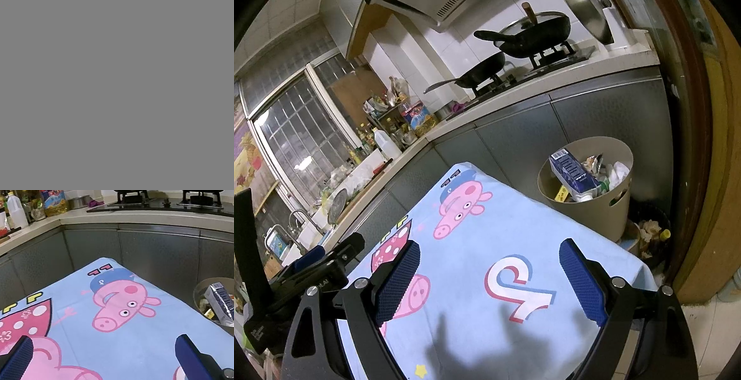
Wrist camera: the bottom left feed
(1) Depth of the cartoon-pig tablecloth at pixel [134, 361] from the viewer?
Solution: In camera coordinates, the cartoon-pig tablecloth at pixel [134, 361] has a depth of 0.293 m.
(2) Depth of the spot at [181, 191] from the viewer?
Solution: In camera coordinates, the spot at [181, 191] has a depth of 0.979 m.
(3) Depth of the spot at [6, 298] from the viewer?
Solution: In camera coordinates, the spot at [6, 298] has a depth of 0.753 m.
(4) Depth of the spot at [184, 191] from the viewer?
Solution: In camera coordinates, the spot at [184, 191] has a depth of 0.756 m.
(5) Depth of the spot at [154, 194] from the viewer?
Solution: In camera coordinates, the spot at [154, 194] has a depth of 1.081 m.
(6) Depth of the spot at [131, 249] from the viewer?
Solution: In camera coordinates, the spot at [131, 249] has a depth of 0.807 m.
